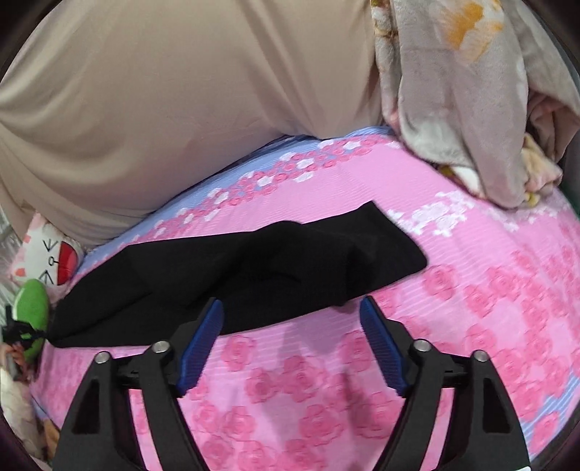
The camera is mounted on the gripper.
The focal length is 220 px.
<question>Please tell me the depth of the beige curtain located at x=163, y=109 as seen from the camera. [millimeters]</question>
<answer>356 millimetres</answer>
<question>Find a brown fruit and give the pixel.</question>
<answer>I can't see the brown fruit here.</answer>
<question>How much distance separates the camera from the pink flowered bed cover located at x=453, y=326 (millimeters)?</question>
<answer>128 millimetres</answer>
